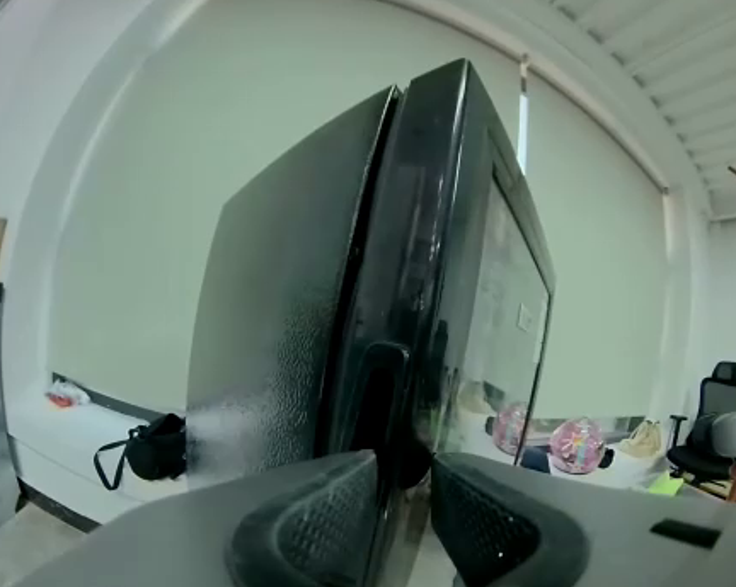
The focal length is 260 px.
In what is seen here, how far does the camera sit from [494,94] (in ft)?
3.429

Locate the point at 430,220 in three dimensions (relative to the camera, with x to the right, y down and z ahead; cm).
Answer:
(2.5, -3.0, 10.1)

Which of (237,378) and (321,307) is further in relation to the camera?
(237,378)

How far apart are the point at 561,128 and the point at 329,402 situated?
1808 millimetres

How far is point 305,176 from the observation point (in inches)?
6.30

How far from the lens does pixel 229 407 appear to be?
173 mm

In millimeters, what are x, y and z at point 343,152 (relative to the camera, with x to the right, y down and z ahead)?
(-15, -81, 141)

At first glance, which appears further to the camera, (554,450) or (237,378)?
(554,450)

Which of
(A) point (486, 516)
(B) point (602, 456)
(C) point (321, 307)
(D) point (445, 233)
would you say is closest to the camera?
(A) point (486, 516)

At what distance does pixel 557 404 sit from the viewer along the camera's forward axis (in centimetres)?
98.2

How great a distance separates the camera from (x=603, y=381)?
1.054 meters

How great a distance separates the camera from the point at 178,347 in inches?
29.61

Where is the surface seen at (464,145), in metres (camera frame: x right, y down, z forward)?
(0.042, -0.070, 0.107)

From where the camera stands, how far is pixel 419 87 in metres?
0.119

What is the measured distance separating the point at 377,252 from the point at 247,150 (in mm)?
962

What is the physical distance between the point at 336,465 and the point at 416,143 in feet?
0.458

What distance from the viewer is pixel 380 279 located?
0.107 m

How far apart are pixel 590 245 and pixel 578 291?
0.290m

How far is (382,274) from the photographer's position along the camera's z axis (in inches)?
4.22

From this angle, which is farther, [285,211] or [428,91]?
[285,211]

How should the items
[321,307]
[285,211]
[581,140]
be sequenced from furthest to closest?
[581,140]
[285,211]
[321,307]

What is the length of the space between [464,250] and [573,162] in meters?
1.648

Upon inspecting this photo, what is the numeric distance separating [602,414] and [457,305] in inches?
69.45
